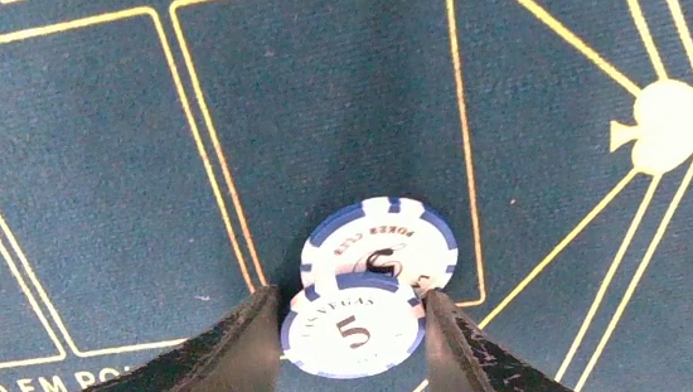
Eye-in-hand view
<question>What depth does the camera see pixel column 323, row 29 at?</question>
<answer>Around 12.1 centimeters</answer>
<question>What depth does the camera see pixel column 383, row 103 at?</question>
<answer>Around 12.7 centimeters</answer>
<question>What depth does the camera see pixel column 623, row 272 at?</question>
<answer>Around 14.0 centimeters</answer>
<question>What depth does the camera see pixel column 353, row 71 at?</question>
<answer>Around 12.5 centimeters</answer>
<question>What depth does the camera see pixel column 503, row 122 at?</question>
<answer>Around 12.7 centimeters</answer>
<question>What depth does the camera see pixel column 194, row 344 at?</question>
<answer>Around 10.1 centimeters</answer>
